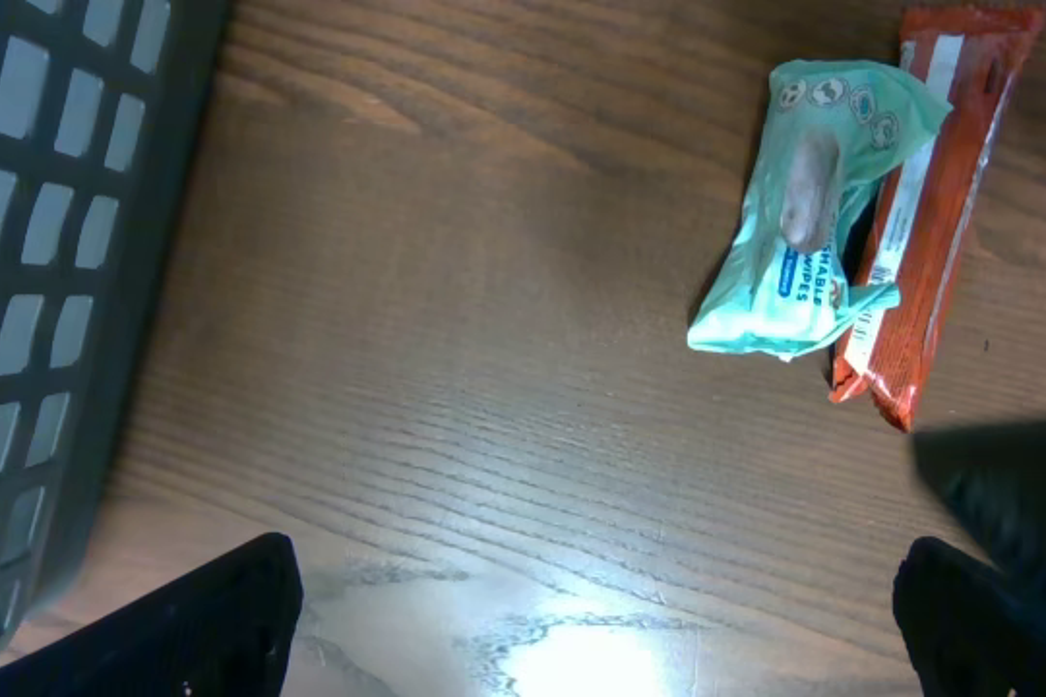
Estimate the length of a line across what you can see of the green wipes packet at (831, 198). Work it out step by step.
Physical size: about 11.0 cm
Endpoints: (780, 358), (874, 64)
Apparent size = sqrt((874 - 780)^2 + (358 - 64)^2) = 309 px
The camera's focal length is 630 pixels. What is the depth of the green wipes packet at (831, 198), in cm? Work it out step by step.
Depth = focal length * physical size / apparent size = 630 * 11.0 / 309 = 22.4 cm
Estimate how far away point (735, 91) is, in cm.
26.4
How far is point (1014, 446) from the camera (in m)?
0.091
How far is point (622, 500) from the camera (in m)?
0.273
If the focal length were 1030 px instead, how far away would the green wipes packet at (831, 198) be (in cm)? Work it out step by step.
Depth = focal length * physical size / apparent size = 1030 * 11.0 / 309 = 36.7 cm
